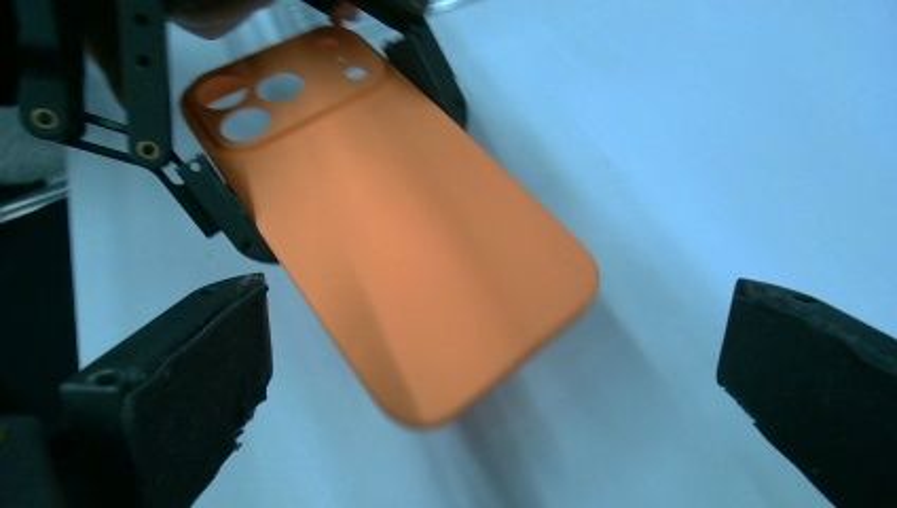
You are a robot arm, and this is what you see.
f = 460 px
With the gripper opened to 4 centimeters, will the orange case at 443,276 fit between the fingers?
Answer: No.
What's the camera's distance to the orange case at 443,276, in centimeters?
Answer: Maybe 13.5 centimeters.
